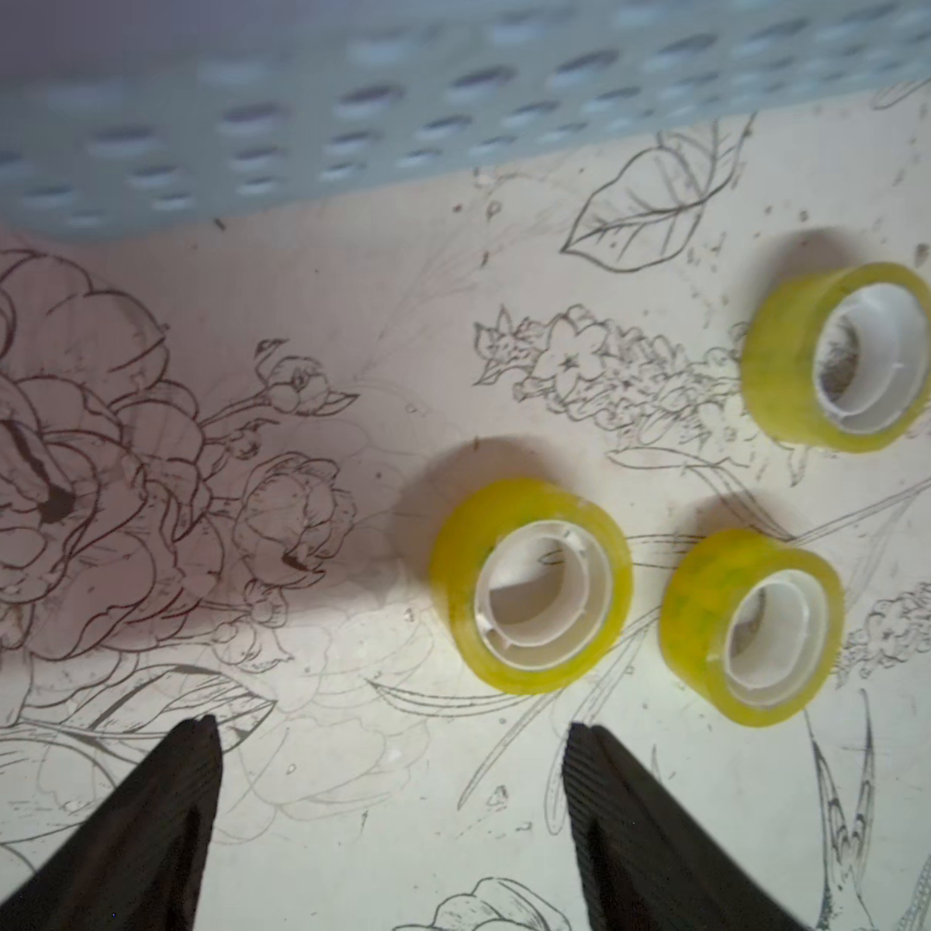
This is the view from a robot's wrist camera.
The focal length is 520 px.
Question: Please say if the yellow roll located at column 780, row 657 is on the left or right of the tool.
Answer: Right

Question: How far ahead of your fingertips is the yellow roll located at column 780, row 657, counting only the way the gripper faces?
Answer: 46 mm

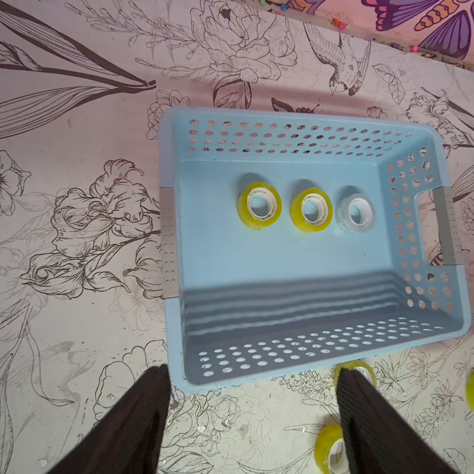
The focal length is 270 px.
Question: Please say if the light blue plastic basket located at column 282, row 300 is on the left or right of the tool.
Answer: Right

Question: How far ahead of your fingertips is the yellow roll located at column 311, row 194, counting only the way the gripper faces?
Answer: 235 mm

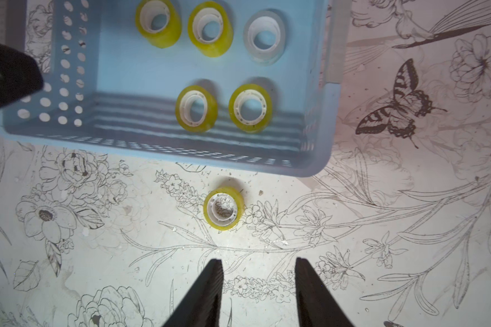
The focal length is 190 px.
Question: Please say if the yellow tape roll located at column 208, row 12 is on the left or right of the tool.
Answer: Left

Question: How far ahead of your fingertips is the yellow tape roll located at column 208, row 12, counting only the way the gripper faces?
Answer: 196 mm

